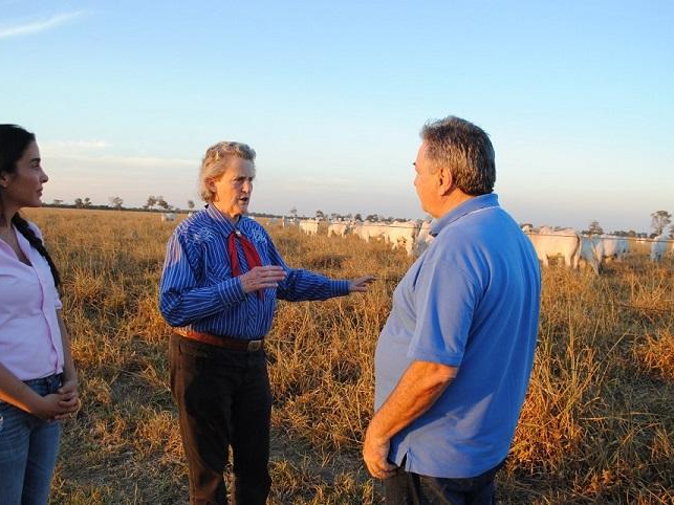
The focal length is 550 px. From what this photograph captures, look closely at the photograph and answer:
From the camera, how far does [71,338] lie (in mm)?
5655

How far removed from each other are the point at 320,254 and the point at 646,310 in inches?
305

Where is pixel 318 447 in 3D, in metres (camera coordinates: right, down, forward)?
(-0.14, 1.41, 3.94)

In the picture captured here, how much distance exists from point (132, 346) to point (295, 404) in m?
2.27

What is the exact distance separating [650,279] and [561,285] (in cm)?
514

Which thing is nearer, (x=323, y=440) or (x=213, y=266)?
(x=213, y=266)

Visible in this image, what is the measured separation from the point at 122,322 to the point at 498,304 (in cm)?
566

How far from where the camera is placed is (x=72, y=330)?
5872 millimetres

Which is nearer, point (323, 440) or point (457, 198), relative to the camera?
point (457, 198)

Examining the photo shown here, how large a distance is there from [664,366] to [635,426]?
1336 mm

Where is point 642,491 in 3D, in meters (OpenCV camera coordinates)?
(1.76, 1.38, 3.17)

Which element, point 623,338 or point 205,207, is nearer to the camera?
point 205,207

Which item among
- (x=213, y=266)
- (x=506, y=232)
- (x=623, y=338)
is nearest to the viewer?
(x=506, y=232)

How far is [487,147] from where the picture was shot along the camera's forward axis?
1.75 metres

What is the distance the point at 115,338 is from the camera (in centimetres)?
578

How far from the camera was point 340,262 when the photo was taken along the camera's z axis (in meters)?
12.4

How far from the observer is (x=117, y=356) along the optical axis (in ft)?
17.5

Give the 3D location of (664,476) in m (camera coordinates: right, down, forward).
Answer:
(1.96, 1.34, 3.30)

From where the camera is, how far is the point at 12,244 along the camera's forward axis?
2032mm

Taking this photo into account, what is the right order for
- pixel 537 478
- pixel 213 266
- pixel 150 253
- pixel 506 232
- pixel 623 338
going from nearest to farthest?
1. pixel 506 232
2. pixel 213 266
3. pixel 537 478
4. pixel 623 338
5. pixel 150 253

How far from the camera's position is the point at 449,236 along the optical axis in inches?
65.1

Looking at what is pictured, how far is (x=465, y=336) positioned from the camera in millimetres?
1611

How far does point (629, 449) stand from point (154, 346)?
445 centimetres
